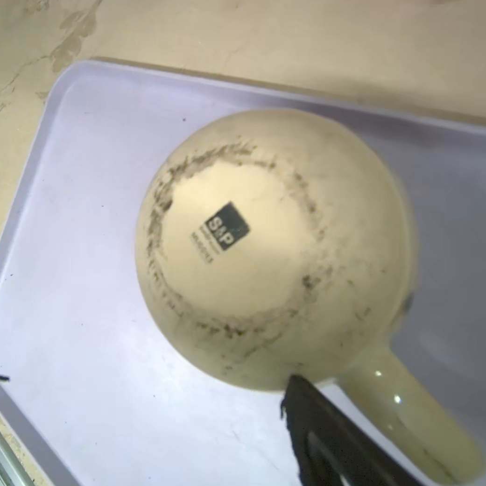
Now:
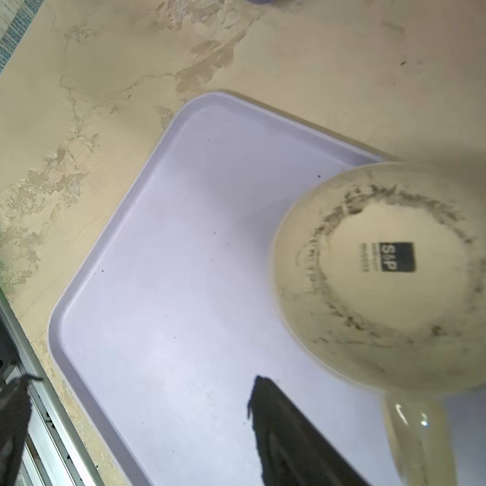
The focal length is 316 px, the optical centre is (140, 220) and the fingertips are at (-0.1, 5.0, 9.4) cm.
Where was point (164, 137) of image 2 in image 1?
[42, 121]
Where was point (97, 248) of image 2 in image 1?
[1, 252]
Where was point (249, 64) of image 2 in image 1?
[110, 25]
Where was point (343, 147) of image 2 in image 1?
[201, 83]
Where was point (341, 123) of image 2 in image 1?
[197, 59]
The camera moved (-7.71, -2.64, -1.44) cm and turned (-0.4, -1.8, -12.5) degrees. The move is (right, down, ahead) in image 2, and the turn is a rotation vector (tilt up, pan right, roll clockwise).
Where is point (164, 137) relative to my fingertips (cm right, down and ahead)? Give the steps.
Match in image 1: (42, 121)
Lens distortion: small
Without the rotation = (42, 121) rotated by (0.4, 1.8, 12.5) degrees = (76, 102)
Shift in x = 76 - 164 = -88 px
Pixels from centre = 76 - 140 = -64 px
Depth = (focal length × move right - pixels from centre × move ahead) / shift = (316 × (-7.71) - (-64) × (-1.44)) / (-88) = (-2436.36 - 92.16) / (-88) = -2528.52 / (-88) = 28.7 cm
Right of the camera ≈ 2.2 cm
Down from the camera ≈ -7.0 cm
From the fingertips = (right, down, depth) - fingertips = (2.2, -7.0, 28.7) - (-0.1, 5.0, 9.4) = (2.3, -12.0, 19.3) cm
Would the fingertips close on that exact spot? no
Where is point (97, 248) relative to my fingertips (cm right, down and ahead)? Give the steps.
Match in image 1: (1, 252)
Lens distortion: small
Without the rotation = (1, 252) rotated by (0.4, 1.8, 12.5) degrees = (9, 220)
Shift in x = 9 - 97 = -88 px
Pixels from centre = 9 - 140 = -131 px
Depth = (focal length × move right - pixels from centre × move ahead) / shift = (316 × (-7.71) - (-131) × (-1.44)) / (-88) = (-2436.36 - 188.64) / (-88) = -2625 / (-88) = 29.8 cm
Right of the camera ≈ -4.0 cm
Down from the camera ≈ 2.5 cm
From the fingertips = (right, down, depth) - fingertips = (-4.0, 2.5, 29.8) - (-0.1, 5.0, 9.4) = (-3.9, -2.5, 20.4) cm
Would the fingertips close on that exact spot? no
